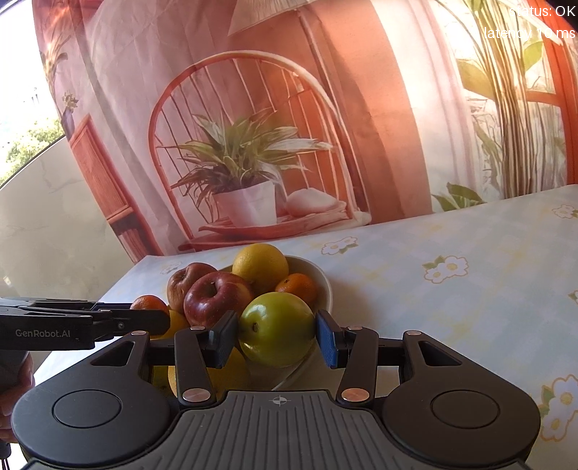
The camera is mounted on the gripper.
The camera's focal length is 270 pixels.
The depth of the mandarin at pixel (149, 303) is 18.7 cm.
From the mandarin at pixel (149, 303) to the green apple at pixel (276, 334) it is 11.4 cm.
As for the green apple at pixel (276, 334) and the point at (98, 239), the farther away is the point at (98, 239).
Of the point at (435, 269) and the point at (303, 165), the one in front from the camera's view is the point at (435, 269).
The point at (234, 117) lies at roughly 40.6 cm from the camera.
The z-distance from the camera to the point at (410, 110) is 31.9 cm.
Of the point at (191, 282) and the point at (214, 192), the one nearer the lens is the point at (191, 282).
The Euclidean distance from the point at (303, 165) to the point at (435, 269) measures 27.8 cm.
